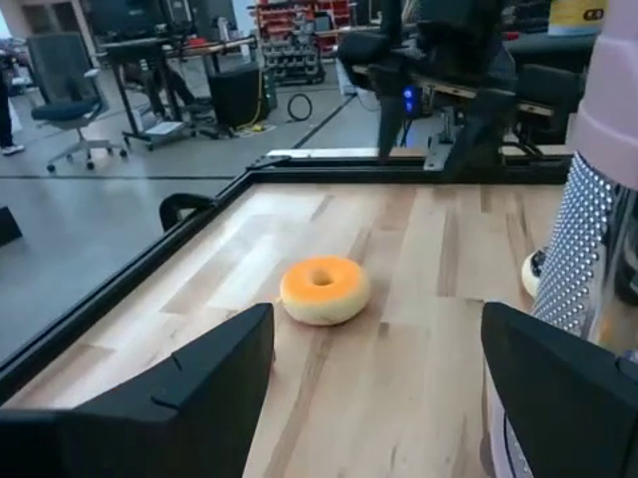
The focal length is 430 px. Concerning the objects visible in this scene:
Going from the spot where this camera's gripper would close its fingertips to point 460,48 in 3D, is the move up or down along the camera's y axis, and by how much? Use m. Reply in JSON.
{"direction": "up", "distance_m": 0.166}

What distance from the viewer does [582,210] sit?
0.514ft

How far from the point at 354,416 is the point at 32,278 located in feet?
8.469

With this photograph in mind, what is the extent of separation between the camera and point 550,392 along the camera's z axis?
0.075 meters

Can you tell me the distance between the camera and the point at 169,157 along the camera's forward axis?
409.3cm

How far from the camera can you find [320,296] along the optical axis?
37.2cm

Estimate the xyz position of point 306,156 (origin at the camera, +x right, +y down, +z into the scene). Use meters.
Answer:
(-0.022, -0.152, 0.796)

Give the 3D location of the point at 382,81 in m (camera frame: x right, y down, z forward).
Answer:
(0.051, -0.128, 0.347)

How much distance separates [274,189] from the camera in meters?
0.690

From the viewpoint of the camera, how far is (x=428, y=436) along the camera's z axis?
27.1 cm

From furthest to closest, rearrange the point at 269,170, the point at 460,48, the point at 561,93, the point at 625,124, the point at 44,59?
the point at 44,59 → the point at 269,170 → the point at 460,48 → the point at 561,93 → the point at 625,124

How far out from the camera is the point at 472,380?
0.999 ft

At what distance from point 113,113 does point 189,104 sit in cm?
83.9

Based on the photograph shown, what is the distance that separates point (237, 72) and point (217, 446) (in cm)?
480.4

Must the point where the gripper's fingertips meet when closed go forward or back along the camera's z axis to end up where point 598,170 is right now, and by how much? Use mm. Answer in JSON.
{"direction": "forward", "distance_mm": 33}

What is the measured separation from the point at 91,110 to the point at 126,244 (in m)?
1.854

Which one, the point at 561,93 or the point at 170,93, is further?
the point at 170,93

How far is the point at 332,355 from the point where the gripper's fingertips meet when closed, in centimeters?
25.0

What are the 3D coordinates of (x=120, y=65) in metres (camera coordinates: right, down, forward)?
(-1.932, -1.690, 4.283)

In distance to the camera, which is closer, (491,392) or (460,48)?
(491,392)

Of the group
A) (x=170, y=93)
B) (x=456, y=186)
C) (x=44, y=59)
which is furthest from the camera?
(x=170, y=93)

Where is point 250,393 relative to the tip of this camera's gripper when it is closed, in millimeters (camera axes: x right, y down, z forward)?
(-30, 11, -22)

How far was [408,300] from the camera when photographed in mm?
397

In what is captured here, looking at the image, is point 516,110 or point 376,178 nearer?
point 516,110

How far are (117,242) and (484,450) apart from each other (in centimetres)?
270.7

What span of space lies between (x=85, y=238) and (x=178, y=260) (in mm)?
2559

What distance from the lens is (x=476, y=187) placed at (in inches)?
23.68
